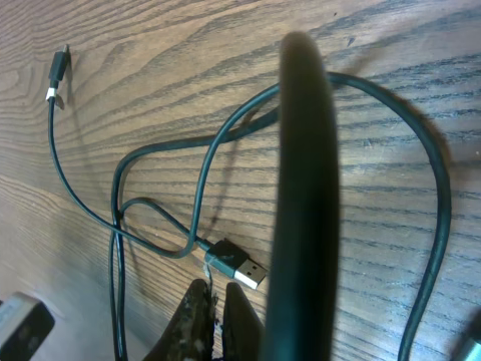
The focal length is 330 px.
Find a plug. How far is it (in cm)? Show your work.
Position in the image: (226, 257)
Edges: (210, 246), (261, 279)
Size in the image = sqrt((261 - 210)^2 + (279 - 246)^2) = 61 px
True size: about 3.2 cm
Depth = focal length * true size / size in the image = 330 * 3.2 / 61 = 17.3 cm
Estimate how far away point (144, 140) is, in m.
0.204
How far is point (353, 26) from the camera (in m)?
0.111
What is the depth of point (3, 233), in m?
0.507
